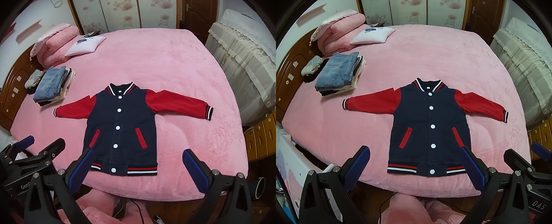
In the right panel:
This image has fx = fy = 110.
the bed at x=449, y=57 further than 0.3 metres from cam yes
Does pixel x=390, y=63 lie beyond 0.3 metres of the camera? yes
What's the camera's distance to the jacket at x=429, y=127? 0.406 metres
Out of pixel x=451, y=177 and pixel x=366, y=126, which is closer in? pixel x=451, y=177
